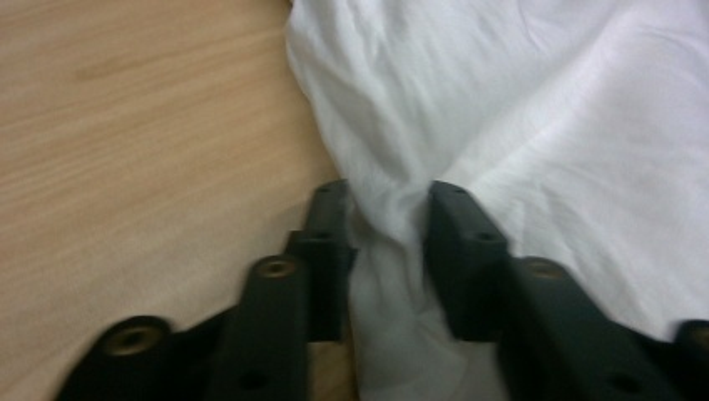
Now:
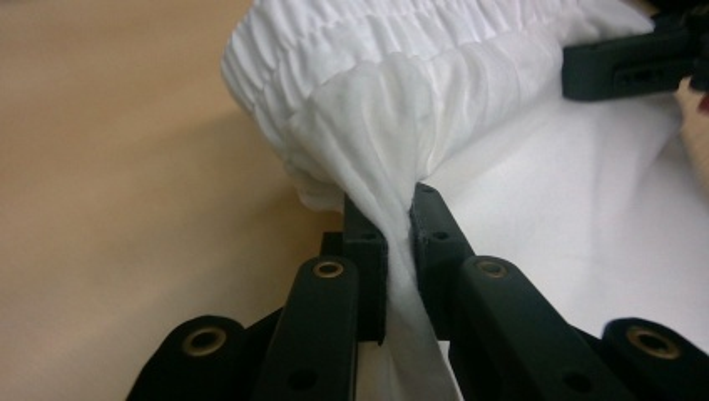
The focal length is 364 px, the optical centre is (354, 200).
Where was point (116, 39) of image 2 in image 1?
out of view
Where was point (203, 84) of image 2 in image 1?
out of view
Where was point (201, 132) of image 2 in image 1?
out of view
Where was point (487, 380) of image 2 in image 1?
on the gripper
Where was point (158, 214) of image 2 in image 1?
out of view
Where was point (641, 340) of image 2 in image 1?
on the gripper
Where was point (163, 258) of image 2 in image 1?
out of view
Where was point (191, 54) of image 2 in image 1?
out of view
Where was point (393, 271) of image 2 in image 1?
moved
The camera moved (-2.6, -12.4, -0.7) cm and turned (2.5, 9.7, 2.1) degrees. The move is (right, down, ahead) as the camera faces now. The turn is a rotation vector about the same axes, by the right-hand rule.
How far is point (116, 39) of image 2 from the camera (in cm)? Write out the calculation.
Match in image 1: out of view, so can't triangulate
Depth by eye ≈ 21.6 cm
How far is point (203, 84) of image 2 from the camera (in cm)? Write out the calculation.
Match in image 1: out of view, so can't triangulate
Depth by eye ≈ 21.3 cm
